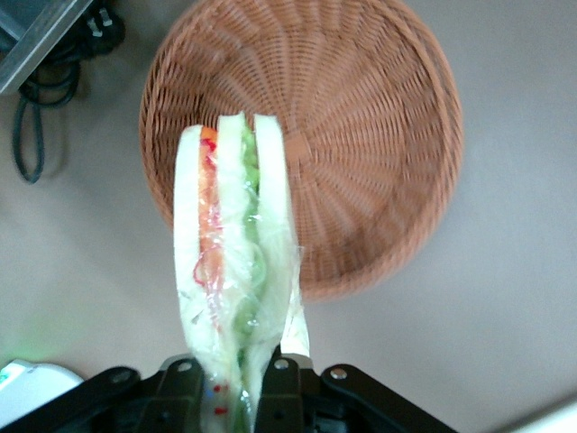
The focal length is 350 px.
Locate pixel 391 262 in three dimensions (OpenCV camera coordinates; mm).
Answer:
(93, 38, 322)

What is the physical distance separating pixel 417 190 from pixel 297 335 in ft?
0.747

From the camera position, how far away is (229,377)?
11.4 cm

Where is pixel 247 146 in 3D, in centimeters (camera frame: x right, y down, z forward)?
(-1.8, -3.0, 14.1)

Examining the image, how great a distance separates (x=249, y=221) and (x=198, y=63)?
259 mm

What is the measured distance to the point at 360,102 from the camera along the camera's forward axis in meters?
0.331

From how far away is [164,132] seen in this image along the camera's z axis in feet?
1.122

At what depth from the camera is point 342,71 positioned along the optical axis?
0.326 metres

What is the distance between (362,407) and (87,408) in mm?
72

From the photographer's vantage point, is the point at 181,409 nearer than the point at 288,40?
Yes

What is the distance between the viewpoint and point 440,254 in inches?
14.70

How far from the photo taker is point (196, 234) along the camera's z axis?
125 mm

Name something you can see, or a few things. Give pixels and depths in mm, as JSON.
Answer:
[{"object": "basket", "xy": [360, 134], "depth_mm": 338}, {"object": "sandwich", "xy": [233, 244], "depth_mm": 125}]

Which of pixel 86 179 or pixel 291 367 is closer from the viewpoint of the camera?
pixel 291 367

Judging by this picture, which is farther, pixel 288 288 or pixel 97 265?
pixel 97 265

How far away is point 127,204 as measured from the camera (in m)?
0.423

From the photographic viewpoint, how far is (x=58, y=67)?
1.244 feet

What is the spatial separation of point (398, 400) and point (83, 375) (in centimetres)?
57.5
